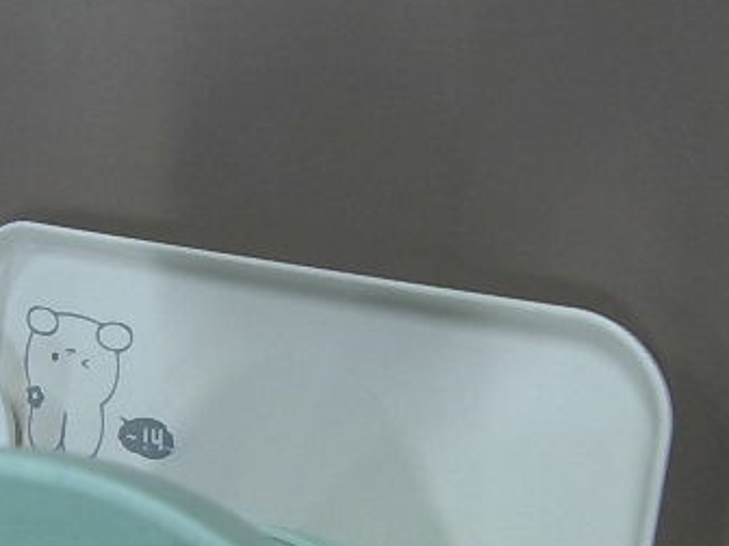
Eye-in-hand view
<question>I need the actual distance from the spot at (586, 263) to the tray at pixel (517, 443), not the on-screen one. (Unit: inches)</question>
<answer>2.5 in</answer>
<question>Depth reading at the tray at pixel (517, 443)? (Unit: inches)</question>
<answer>13.0 in</answer>
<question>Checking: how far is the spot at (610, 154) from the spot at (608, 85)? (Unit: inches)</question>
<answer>0.9 in</answer>
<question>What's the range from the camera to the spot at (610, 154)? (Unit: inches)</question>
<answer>12.8 in</answer>
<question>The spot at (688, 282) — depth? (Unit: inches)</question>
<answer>12.2 in</answer>
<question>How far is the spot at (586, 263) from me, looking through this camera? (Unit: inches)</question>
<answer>12.8 in</answer>
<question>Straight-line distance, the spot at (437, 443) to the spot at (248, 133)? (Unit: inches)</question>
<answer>5.6 in</answer>
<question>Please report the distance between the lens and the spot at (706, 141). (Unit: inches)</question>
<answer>12.3 in</answer>
